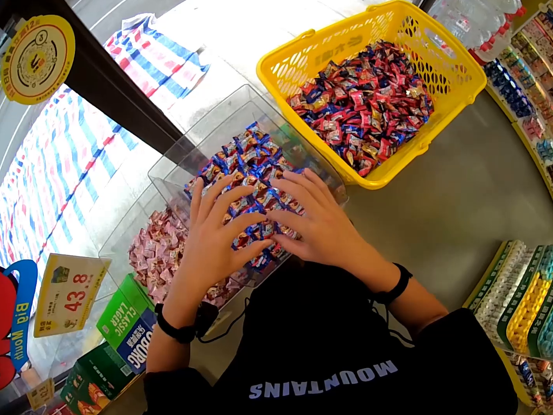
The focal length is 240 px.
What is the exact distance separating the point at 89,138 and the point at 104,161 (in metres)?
0.506

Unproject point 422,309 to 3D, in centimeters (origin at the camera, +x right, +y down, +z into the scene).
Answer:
(24.8, 17.8, 33.1)

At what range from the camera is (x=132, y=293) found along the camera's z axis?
1.901 ft

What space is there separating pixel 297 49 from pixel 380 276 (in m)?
0.431

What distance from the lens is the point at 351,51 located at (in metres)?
0.489

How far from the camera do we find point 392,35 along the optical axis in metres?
0.494

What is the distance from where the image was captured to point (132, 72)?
6.157 feet

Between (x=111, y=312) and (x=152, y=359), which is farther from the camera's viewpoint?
(x=111, y=312)

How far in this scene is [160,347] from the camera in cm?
30.1

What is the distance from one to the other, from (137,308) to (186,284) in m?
0.450

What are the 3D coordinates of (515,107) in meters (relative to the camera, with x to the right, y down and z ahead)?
(2.768, -1.244, 1.548)

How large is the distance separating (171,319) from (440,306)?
1.478 feet

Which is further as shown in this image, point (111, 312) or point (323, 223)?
point (111, 312)

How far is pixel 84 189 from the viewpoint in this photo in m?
1.756

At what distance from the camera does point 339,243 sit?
0.310 metres

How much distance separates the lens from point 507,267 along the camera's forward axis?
4.041ft

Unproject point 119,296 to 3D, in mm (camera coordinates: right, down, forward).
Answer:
(-508, 274, 604)

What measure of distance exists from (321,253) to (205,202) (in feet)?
0.569

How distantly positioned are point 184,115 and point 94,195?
1.127 meters

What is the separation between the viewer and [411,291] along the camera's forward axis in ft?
1.110
